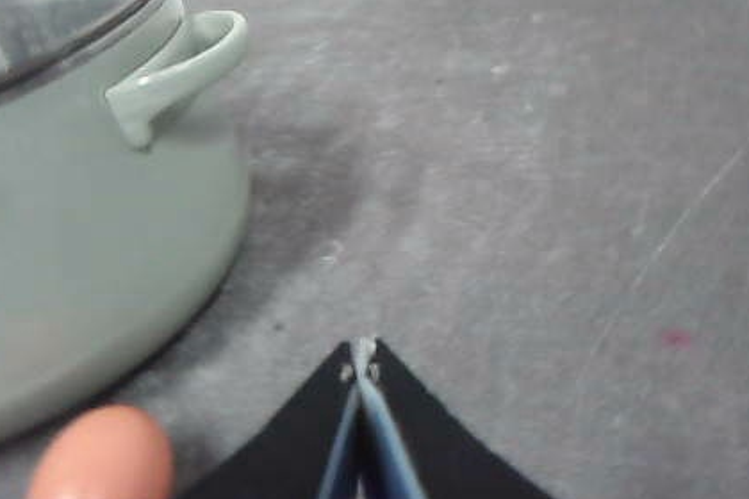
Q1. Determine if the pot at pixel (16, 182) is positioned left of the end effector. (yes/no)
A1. yes

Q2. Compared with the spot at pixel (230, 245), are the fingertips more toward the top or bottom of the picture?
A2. The fingertips are closer to the bottom edge than the spot at pixel (230, 245).

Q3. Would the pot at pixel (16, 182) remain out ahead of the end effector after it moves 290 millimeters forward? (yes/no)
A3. no

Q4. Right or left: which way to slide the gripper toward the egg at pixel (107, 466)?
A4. Looks like left.

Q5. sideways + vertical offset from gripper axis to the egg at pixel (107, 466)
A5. You'd move 7.9 centimeters left and 9.5 centimeters down.

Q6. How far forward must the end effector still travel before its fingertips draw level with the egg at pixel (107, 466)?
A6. 9.1 centimeters along the approach axis.

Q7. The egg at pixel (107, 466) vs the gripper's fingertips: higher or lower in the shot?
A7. The egg at pixel (107, 466) is lower in the shot.

